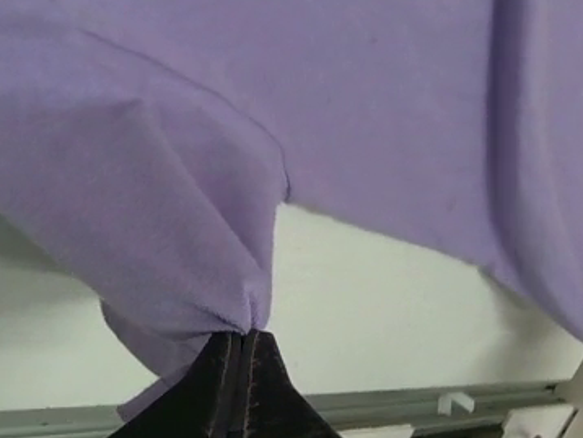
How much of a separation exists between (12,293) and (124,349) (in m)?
0.069

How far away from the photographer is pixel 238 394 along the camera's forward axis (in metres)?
0.099

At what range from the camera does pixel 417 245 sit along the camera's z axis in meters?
0.437

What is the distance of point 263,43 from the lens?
291mm

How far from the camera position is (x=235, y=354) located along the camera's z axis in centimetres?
12.1

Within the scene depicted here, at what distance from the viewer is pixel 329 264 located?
385mm

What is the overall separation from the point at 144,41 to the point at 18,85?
0.062m

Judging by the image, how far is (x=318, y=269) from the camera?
0.380 meters

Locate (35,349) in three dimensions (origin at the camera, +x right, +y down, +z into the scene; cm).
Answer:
(-11.4, 5.8, 27.6)

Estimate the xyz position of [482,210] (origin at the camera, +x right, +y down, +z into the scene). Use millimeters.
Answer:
(136, -5, 461)

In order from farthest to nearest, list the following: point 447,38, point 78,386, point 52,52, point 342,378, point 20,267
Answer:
point 342,378
point 447,38
point 78,386
point 20,267
point 52,52

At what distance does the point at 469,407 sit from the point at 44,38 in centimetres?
52.7

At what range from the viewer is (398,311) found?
457mm

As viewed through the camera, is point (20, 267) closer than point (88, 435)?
Yes

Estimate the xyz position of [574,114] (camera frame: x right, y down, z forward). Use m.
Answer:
(0.204, -0.075, 0.476)

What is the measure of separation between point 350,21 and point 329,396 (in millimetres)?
257

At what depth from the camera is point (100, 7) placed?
0.237 meters

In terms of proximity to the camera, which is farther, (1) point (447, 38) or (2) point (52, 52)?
(1) point (447, 38)

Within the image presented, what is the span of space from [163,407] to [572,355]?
747 mm

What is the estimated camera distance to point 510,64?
1.309ft

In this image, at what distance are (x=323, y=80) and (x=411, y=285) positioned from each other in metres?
0.190

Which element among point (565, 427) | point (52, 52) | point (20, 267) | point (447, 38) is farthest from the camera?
point (565, 427)
